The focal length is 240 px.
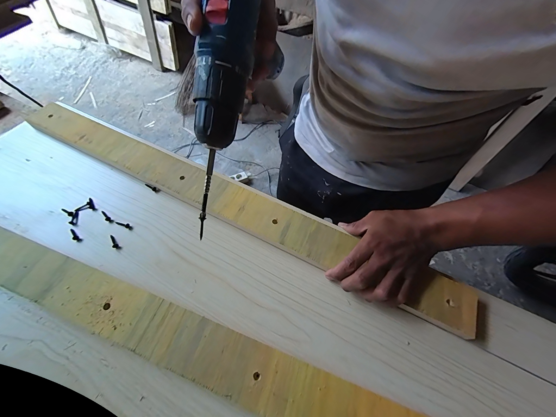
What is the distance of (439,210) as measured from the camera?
29.5 centimetres

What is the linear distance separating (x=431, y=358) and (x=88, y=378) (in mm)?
397

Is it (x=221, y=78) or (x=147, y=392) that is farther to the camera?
(x=147, y=392)

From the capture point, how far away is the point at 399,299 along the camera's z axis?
0.284 metres

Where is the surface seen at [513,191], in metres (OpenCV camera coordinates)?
(0.255, -0.018, 0.257)

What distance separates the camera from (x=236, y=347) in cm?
26.8

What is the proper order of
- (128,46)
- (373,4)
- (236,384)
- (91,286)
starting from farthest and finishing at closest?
(128,46) → (91,286) → (236,384) → (373,4)

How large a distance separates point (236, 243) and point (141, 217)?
158 millimetres

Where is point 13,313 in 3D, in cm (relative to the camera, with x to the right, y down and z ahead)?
(-33.3, 13.2, 29.8)

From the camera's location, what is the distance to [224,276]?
0.329 meters

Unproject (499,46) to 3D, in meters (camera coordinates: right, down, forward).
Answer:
(0.148, -0.108, 0.158)

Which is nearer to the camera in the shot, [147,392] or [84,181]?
[147,392]

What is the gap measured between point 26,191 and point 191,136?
4.098ft

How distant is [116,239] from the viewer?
0.348 metres

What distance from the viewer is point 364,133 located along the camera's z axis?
1.042 feet

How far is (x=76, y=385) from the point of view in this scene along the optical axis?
10.27 inches

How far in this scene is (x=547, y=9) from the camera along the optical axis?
0.133 metres

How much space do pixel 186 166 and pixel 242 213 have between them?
0.446 feet

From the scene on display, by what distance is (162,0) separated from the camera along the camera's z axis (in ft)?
5.008

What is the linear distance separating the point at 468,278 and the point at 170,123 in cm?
197.7

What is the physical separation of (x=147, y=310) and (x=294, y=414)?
7.85 inches

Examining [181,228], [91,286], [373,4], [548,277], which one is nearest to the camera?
[373,4]
